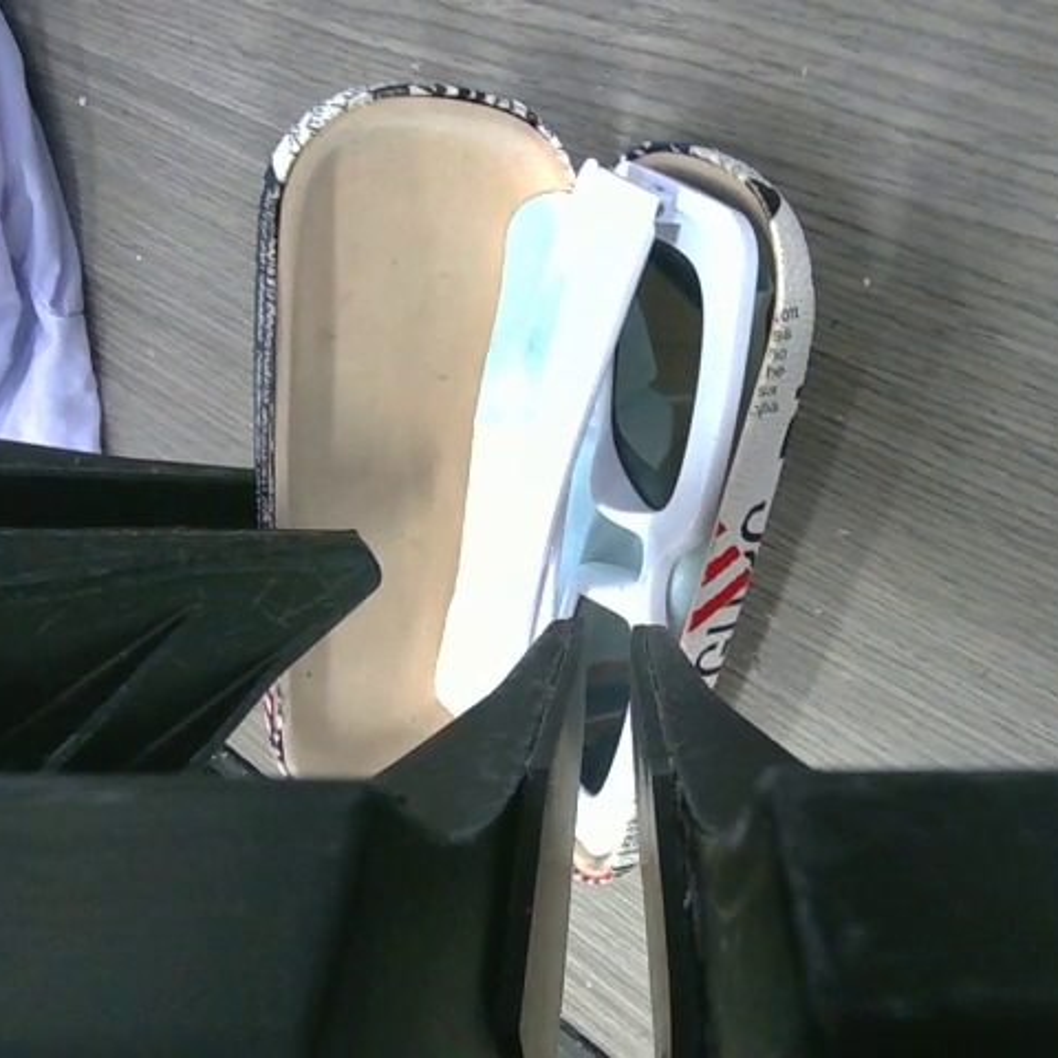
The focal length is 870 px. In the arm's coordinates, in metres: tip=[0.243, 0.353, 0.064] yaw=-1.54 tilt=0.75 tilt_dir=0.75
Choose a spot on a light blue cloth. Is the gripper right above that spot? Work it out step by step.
Light blue cloth: pixel (9, 373)
Going straight down, the gripper lands at: (649, 611)
Offset right in the picture ≈ -0.257 m
Offset up in the picture ≈ 0.024 m
Picture right, in the arm's axes = (cos(yaw), sin(yaw)) = (cos(-1.54), sin(-1.54)) = (0.031, -1.000)
Picture up, in the arm's axes = (-sin(yaw), cos(yaw)) = (1.000, 0.031)
Move = offset right · picture right + offset up · picture up = -0.257 · (0.031, -1.000) + 0.024 · (1.000, 0.031) = (0.016, 0.258) m
Target = tip + move = (0.243, 0.353) + (0.016, 0.258) = (0.259, 0.611) m
Distance to move = √(0.016² + 0.258²) = 0.258 m
Lined up (within 0.02 m)? 0.258 ≥ 0.02, so no
